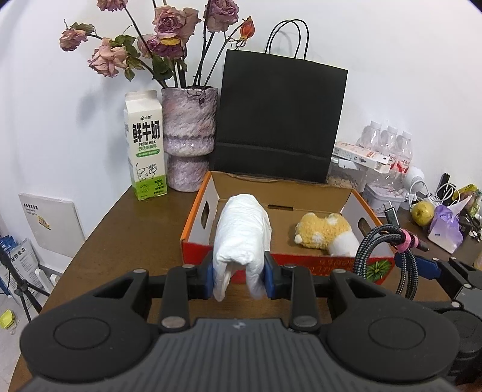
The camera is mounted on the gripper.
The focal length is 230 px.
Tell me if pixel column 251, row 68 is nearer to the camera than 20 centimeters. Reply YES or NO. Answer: NO
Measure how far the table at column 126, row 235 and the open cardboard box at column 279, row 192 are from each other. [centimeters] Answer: About 32.0 centimeters apart.
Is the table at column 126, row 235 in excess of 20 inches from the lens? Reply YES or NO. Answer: NO
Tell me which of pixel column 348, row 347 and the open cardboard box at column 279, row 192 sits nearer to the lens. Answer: Pixel column 348, row 347 is closer to the camera.
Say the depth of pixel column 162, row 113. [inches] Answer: It's roughly 16.1 inches from the lens.
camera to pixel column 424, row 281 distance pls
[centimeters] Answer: Around 31.0 centimeters.
